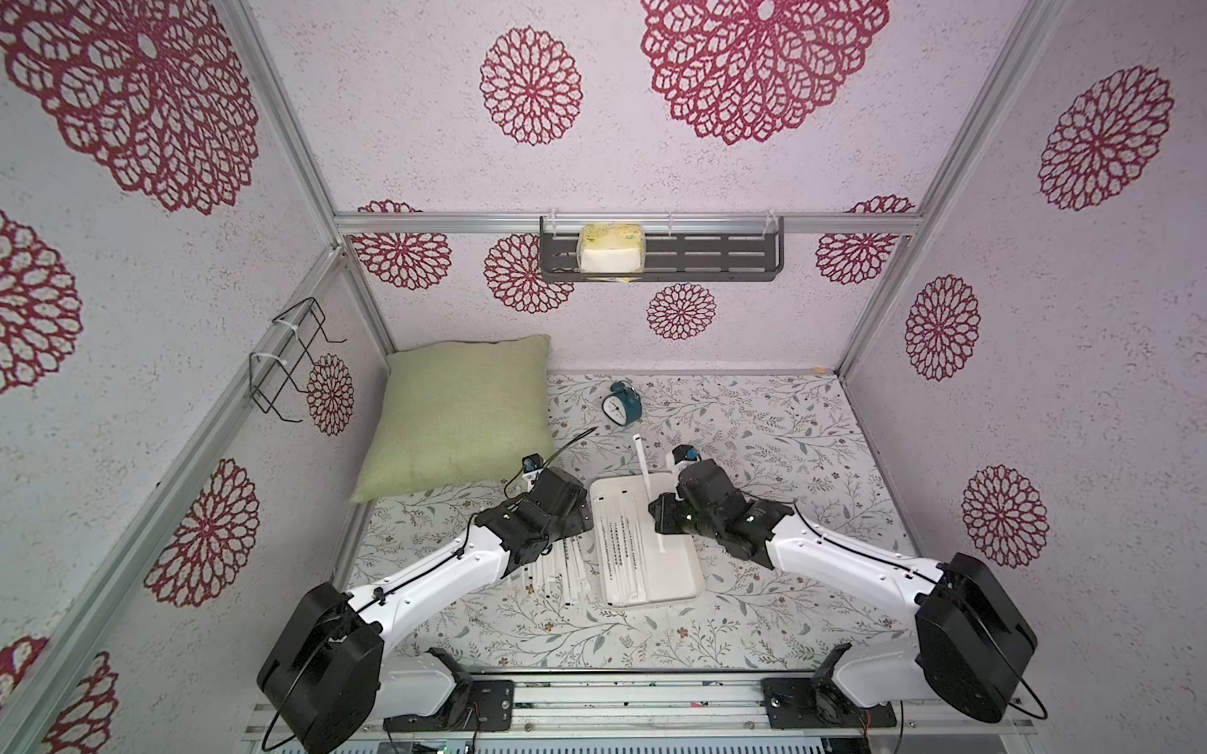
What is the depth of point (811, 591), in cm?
87.8
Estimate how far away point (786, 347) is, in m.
1.244
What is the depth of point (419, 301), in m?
1.114
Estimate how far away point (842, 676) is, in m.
0.632
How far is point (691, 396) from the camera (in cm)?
119.5
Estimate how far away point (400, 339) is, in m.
1.194
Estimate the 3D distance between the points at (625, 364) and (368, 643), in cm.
97.0
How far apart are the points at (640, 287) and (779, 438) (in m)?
0.485
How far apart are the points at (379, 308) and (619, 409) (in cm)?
61.9
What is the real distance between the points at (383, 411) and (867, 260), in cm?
114.0
